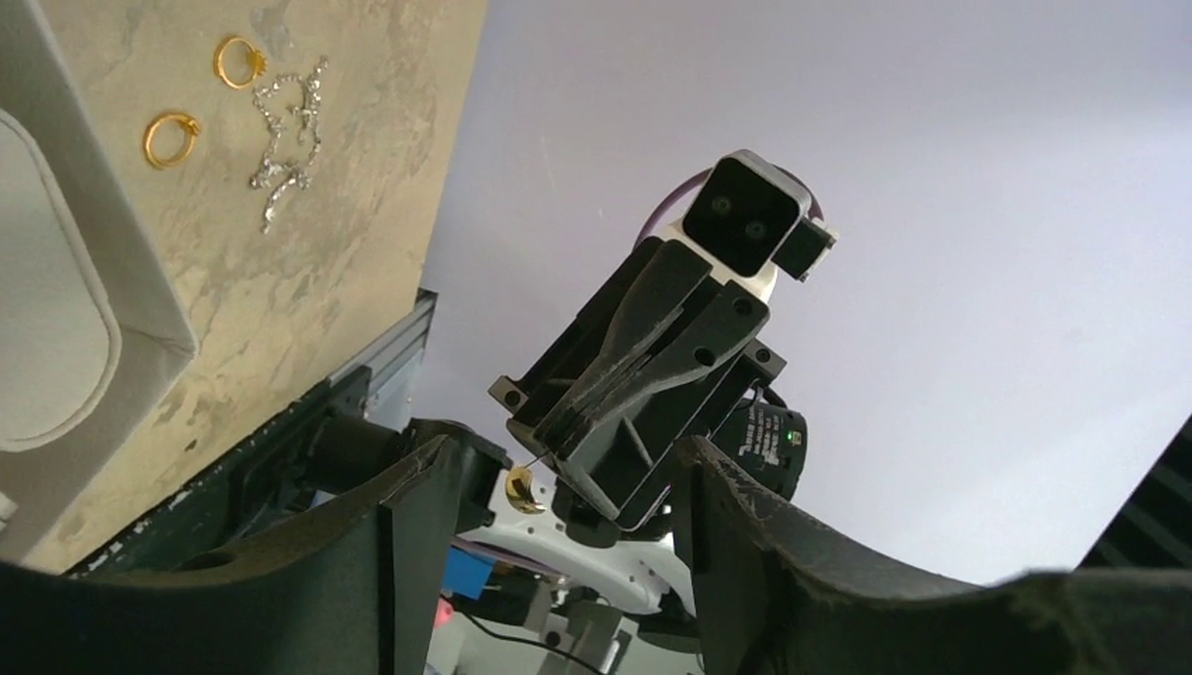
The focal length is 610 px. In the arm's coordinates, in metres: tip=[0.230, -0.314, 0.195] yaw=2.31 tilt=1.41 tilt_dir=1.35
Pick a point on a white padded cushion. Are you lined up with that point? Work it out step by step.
White padded cushion: pixel (59, 331)
Going straight down, the gripper lands at: (147, 328)
Error right in the picture ≈ 0.005 m, ignoring height (the point only appears left of the landing spot because of the viewpoint)
Error up in the picture ≈ 0.026 m
Picture right, in the arm's axes = (cos(yaw), sin(yaw)) = (cos(2.31), sin(2.31)) = (-0.674, 0.739)
Picture up, in the arm's axes = (-sin(yaw), cos(yaw)) = (-0.739, -0.674)
Move = error right × picture right + error up × picture up = 0.005 × (-0.674, 0.739) + 0.026 × (-0.739, -0.674) = (-0.023, -0.014) m
New position = tip + move = (0.230, -0.314) + (-0.023, -0.014) = (0.207, -0.328) m
Length of the move = √((-0.023)² + (-0.014)²) = 0.027 m
Lined up (within 0.02 m)? 0.027 ≥ 0.02, so no
